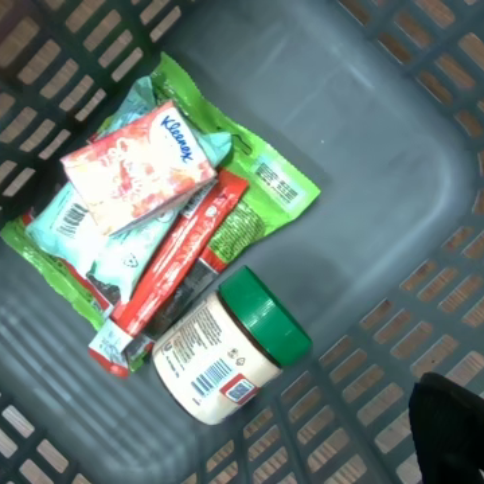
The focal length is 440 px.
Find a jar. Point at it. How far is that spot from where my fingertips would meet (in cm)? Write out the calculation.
Where the fingertips would meet: at (191, 397), depth: about 9.5 cm
Jar: at (223, 351), depth: about 25.2 cm
Forward = object depth - fingertip depth = 25.2 - 9.5 = 15.7 cm
Right of the fingertips: about 1.7 cm
Down from the fingertips: about 2.9 cm
Distance = sqrt(forward^2 + right^2 + down^2) = sqrt(15.7^2 + 1.7^2 + 2.9^2) = 16.1 cm
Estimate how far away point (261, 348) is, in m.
0.251
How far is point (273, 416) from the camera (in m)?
0.287
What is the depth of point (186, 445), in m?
0.329
